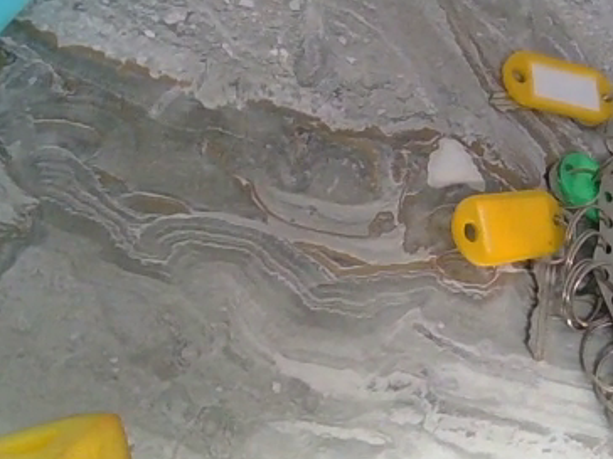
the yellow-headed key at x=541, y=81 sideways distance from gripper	2.2 inches to the right
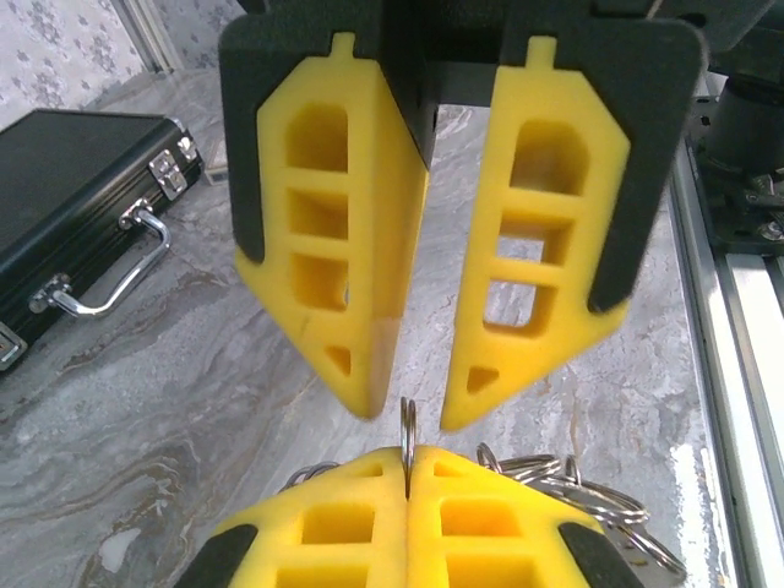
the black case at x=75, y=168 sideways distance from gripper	11.0 inches to the left
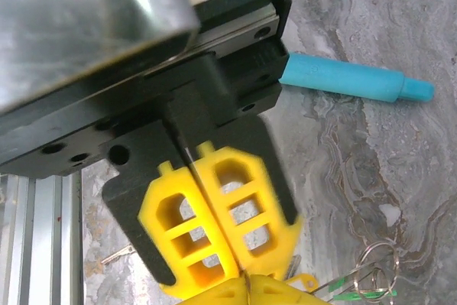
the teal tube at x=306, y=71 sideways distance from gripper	2.6 inches to the right
